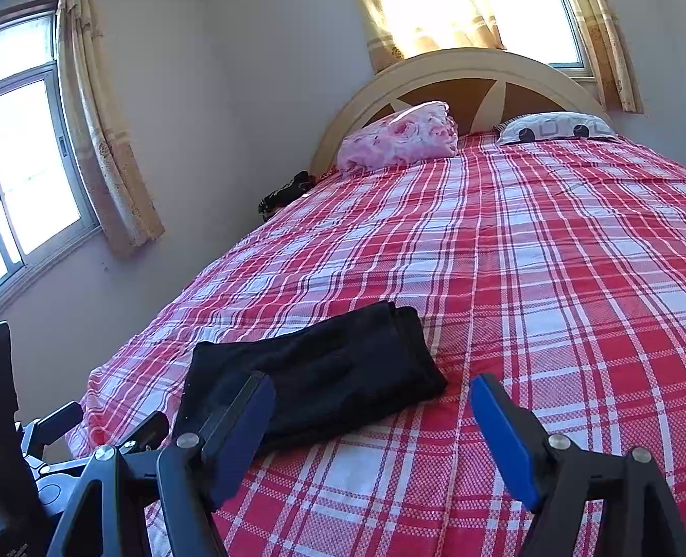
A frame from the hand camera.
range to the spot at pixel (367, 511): 18.7 cm
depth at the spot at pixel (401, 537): 16.2 cm
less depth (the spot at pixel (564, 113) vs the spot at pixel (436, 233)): the spot at pixel (436, 233)
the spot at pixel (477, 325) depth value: 32.0 cm
